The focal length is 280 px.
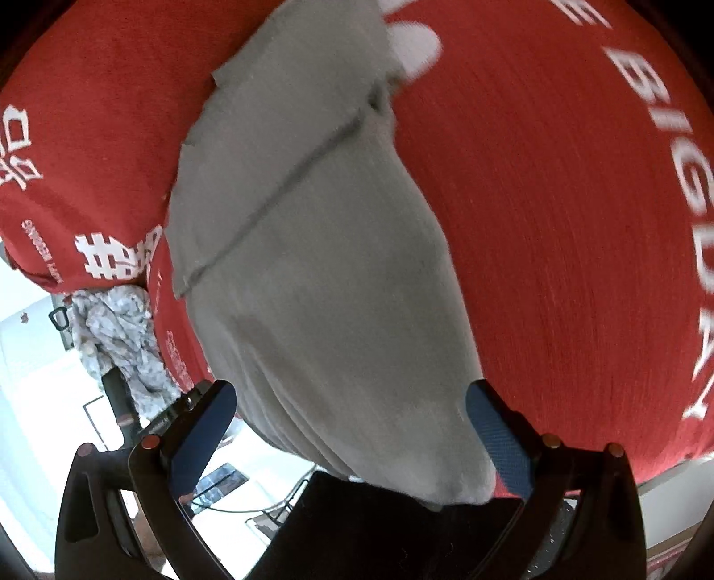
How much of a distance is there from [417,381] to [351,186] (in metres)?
0.105

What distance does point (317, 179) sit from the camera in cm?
13.7

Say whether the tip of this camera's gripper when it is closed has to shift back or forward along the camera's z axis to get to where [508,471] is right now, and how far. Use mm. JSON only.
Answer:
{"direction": "back", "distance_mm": 63}

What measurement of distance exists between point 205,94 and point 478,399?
38.7cm

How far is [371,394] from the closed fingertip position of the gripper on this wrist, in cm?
3.9

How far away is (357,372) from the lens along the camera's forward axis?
16.3 cm

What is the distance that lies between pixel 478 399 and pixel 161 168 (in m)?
0.483

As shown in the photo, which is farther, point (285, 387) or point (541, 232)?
point (285, 387)

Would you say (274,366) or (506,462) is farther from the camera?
(274,366)

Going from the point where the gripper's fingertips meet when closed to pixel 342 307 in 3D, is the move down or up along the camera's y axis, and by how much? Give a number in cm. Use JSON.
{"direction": "up", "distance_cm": 3.5}

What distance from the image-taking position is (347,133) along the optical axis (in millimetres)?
119

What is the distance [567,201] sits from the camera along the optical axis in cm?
7.5

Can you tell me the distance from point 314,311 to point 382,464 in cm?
12.7

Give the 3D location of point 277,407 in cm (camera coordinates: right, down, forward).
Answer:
(-7.1, 10.1, 25.3)

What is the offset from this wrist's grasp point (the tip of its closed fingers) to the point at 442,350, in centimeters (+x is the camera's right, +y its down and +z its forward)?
(4.3, -1.5, -0.5)

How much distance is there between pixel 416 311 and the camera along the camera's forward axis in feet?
0.412

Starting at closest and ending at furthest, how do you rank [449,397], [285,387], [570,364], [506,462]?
1. [506,462]
2. [570,364]
3. [449,397]
4. [285,387]

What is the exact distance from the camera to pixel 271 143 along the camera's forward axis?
15.3cm

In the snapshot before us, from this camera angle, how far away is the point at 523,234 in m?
0.093

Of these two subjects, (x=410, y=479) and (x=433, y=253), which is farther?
(x=410, y=479)

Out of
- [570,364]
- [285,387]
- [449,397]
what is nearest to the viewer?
[570,364]

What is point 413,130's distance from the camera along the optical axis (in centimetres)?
10.9

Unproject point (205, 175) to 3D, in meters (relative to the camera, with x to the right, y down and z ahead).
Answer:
(-0.148, -0.134, 0.232)

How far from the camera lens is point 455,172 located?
0.104m

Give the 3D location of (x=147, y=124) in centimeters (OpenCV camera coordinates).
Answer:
(-25.9, -23.3, 22.0)

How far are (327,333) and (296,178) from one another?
0.096 m

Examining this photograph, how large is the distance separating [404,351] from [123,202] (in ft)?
1.773
